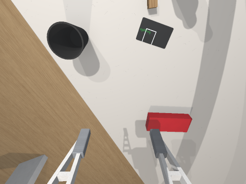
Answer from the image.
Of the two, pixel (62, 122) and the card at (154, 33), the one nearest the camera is the card at (154, 33).
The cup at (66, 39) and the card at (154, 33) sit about twenty-two centimetres from each other.
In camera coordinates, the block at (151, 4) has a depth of twenty-nine centimetres.
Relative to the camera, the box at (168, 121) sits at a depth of forty-four centimetres.
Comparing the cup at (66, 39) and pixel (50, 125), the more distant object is pixel (50, 125).
